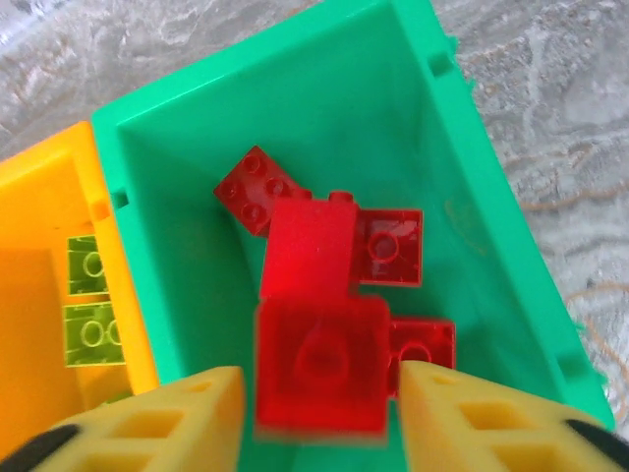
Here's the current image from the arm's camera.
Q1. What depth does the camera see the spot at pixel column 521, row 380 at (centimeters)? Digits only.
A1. 13.6

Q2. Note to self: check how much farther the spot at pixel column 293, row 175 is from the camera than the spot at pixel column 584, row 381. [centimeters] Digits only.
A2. 9.7

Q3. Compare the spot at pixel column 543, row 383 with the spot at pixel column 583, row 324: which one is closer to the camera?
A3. spot at pixel column 543, row 383

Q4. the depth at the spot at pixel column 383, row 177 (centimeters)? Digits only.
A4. 18.5

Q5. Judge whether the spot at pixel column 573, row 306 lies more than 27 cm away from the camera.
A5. no

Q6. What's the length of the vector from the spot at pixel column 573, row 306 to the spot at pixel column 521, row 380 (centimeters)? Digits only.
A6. 5.5

